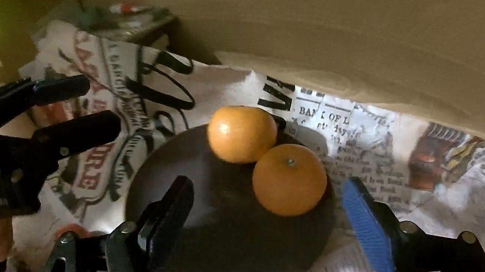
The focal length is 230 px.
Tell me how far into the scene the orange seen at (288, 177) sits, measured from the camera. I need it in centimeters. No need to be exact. 18
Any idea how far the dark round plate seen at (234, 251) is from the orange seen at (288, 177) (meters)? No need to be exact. 0.08
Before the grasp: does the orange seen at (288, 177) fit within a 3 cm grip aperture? nope
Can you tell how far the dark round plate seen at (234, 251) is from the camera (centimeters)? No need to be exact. 17
